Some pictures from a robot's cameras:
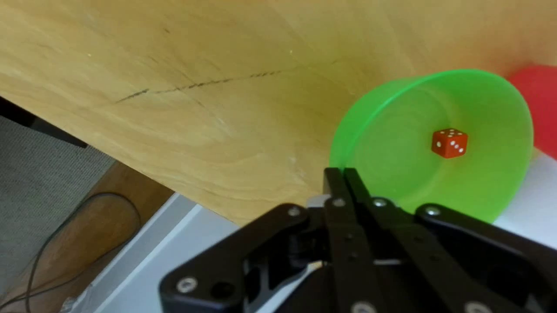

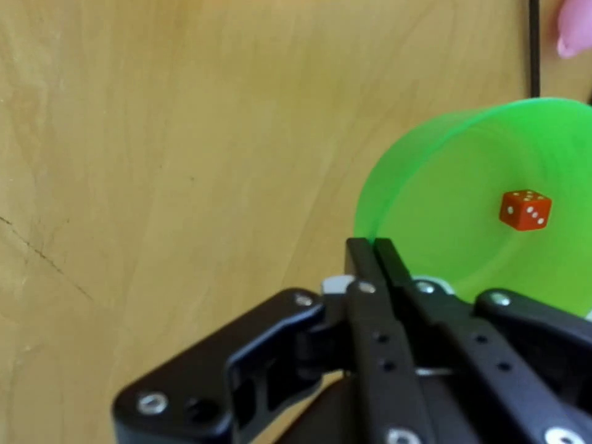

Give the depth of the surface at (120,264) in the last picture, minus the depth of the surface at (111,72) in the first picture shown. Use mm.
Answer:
163mm.
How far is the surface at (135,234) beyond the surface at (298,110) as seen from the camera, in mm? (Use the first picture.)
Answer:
About 949mm.
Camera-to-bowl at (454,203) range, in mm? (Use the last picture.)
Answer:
About 220mm.
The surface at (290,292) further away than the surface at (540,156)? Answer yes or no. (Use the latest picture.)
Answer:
No.
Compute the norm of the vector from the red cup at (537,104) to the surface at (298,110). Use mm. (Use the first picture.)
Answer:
About 182mm.
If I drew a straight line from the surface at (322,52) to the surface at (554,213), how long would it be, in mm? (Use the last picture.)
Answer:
About 179mm.
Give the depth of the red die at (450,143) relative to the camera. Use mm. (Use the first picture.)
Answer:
About 220mm.
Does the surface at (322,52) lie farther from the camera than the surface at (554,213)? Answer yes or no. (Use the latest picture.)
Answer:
Yes.
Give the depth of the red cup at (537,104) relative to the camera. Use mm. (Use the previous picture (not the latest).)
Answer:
About 243mm.
